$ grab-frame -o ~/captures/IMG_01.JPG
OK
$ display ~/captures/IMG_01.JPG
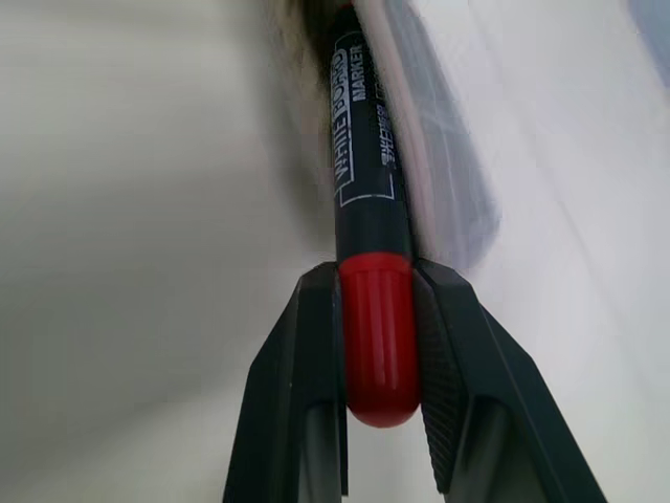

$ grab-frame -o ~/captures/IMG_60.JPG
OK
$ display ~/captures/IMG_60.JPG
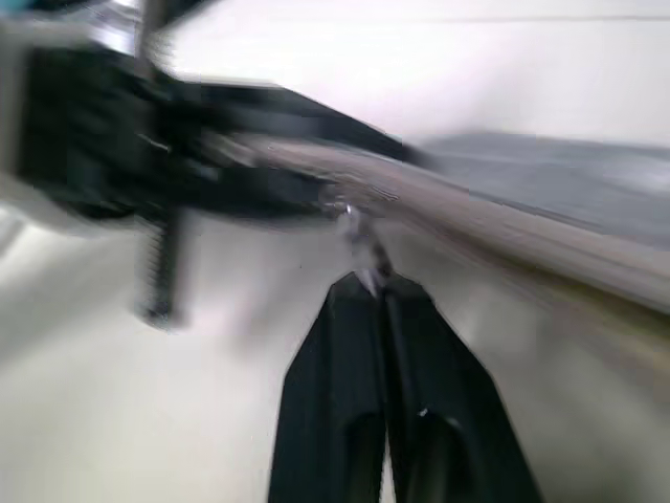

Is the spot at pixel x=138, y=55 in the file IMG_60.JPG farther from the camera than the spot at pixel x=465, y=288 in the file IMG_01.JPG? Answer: Yes
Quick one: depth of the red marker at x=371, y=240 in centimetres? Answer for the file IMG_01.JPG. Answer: 8.9 cm
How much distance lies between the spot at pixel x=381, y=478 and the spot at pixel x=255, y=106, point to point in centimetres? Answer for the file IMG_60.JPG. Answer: 8.3 cm
